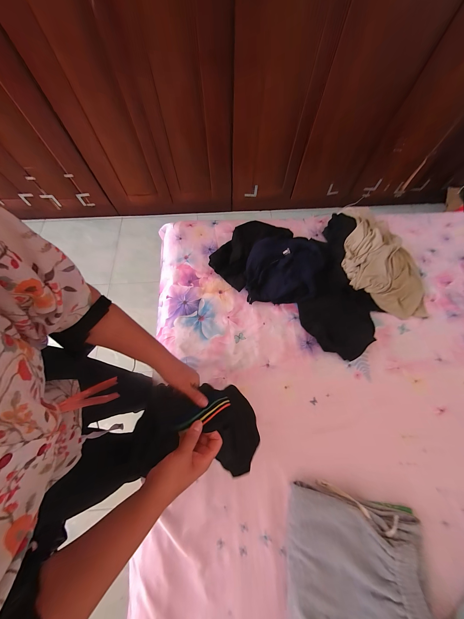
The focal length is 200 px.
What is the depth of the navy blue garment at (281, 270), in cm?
75.7
